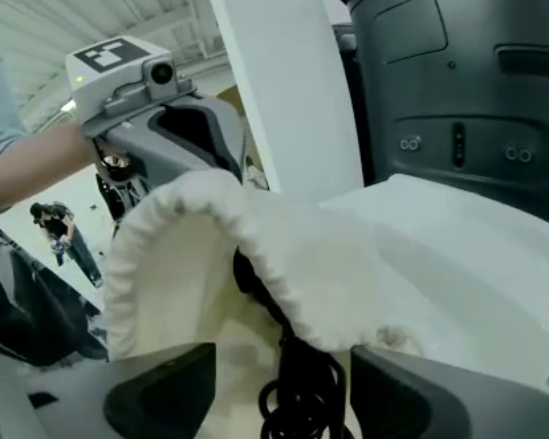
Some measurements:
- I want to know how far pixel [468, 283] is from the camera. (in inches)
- 5.3 in
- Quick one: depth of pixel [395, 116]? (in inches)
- 16.3 in
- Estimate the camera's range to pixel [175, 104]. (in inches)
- 5.7 in
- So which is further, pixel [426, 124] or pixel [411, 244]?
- pixel [426, 124]
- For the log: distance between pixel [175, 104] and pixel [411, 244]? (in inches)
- 10.8 in
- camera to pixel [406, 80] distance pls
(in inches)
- 13.6 in
